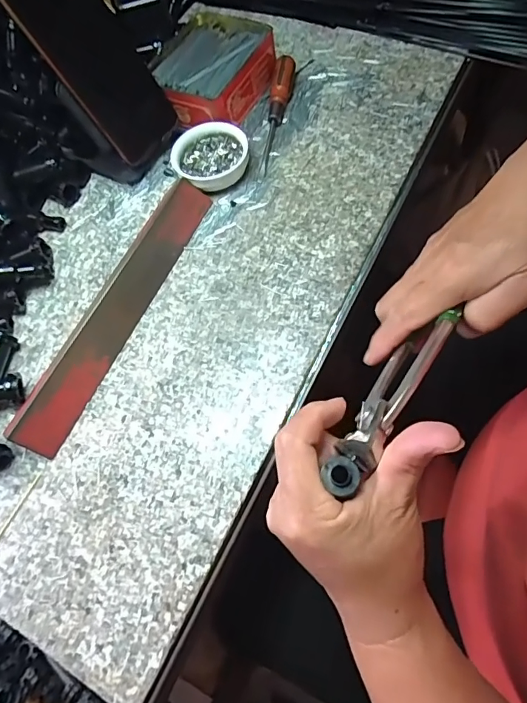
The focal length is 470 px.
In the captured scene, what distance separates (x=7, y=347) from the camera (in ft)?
1.288

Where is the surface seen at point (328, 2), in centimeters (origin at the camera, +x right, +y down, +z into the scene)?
(7.9, -42.3, 54.0)

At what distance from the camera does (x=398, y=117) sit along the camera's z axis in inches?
17.98

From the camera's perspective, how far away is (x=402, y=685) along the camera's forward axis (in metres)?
0.237

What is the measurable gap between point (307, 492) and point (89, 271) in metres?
0.311

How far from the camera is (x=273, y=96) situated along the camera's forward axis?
0.471m

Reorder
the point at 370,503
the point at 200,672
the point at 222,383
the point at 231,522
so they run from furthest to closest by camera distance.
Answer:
the point at 200,672 → the point at 222,383 → the point at 231,522 → the point at 370,503

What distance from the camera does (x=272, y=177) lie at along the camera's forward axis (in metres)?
0.446

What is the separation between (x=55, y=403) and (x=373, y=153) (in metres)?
0.359

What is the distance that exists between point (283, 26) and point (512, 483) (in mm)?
557

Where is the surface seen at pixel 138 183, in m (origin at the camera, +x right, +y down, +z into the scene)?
(-0.126, -0.171, 0.467)

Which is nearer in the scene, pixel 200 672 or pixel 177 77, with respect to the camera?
pixel 177 77

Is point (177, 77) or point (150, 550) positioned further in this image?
point (177, 77)

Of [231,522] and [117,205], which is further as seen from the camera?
[117,205]

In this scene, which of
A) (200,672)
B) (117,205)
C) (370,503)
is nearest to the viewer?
(370,503)

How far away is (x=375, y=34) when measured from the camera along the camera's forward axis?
511 mm

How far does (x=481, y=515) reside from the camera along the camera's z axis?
344mm

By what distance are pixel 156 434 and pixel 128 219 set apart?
8.61 inches

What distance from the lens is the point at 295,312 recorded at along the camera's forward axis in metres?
0.382

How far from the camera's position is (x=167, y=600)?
31.2 centimetres

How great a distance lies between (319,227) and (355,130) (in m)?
0.125

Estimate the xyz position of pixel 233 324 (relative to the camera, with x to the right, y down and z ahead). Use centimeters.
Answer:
(-2.4, -2.3, 38.6)

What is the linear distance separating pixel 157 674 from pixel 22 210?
40.3 centimetres
